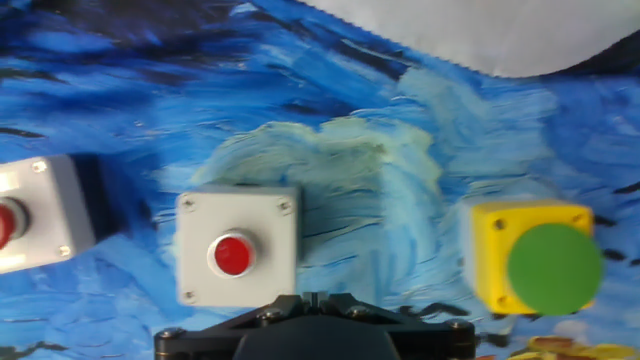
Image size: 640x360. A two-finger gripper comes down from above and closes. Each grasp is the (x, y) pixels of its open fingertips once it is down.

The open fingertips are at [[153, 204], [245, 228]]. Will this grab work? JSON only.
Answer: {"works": false, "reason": "finger_hits_object"}

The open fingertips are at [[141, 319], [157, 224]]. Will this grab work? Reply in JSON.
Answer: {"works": false, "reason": "misses"}

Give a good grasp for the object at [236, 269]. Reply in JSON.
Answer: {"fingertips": [[204, 227], [266, 277]]}

